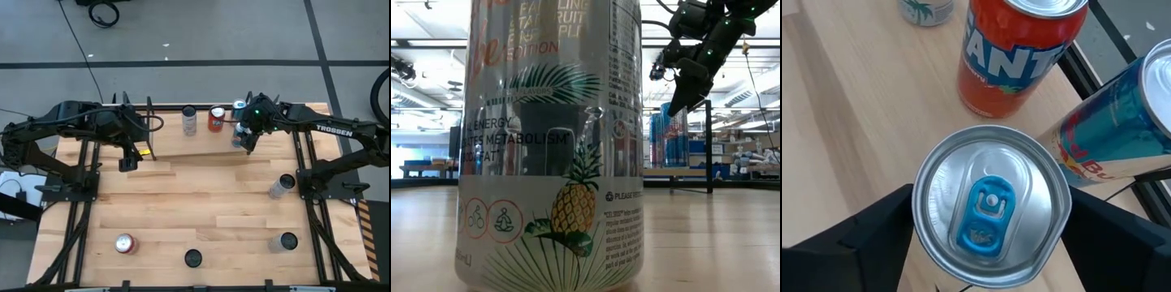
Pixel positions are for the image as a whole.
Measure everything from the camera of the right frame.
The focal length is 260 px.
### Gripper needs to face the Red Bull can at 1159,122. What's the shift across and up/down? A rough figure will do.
right 7 cm; up 3 cm

